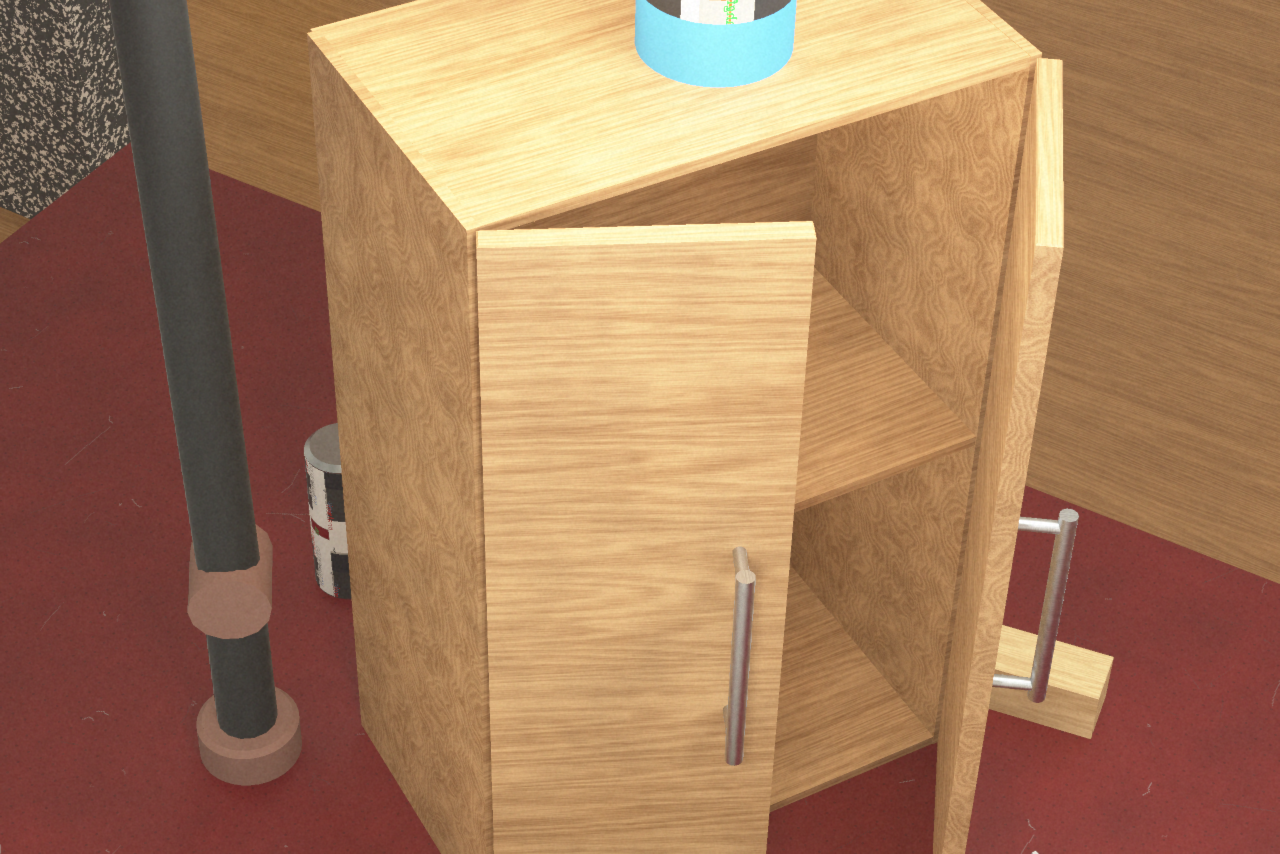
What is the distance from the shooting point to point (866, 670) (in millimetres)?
1829

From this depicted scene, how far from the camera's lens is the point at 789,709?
1.80 meters

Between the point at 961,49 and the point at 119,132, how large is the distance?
2.20 metres

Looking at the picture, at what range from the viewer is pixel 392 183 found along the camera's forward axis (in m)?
1.36

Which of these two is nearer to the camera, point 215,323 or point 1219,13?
point 215,323

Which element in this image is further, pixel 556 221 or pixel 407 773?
pixel 407 773

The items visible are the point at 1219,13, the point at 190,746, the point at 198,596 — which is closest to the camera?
the point at 198,596

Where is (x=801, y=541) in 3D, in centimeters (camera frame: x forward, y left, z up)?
(187.7, -11.9, -8.4)

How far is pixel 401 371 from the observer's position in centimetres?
145.1

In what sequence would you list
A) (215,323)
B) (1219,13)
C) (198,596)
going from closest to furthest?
1. (215,323)
2. (198,596)
3. (1219,13)

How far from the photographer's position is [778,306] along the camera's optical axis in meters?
1.31

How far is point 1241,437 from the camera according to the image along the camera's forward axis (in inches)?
127.76

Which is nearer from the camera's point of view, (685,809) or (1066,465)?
(685,809)

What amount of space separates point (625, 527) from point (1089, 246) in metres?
2.24

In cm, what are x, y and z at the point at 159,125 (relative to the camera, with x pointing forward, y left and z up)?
(139.8, 26.3, 16.5)

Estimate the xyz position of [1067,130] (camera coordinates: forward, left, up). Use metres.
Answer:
(3.745, -0.627, 0.435)

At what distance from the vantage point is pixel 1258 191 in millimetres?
3641

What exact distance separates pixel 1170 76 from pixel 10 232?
5.646 feet

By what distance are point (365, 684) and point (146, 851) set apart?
18.2 cm

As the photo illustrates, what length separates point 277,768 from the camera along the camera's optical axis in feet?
5.72

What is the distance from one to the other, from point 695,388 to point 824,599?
55.8 centimetres

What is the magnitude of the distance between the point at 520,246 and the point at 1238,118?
2.70 m

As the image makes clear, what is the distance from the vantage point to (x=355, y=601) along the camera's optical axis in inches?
66.96
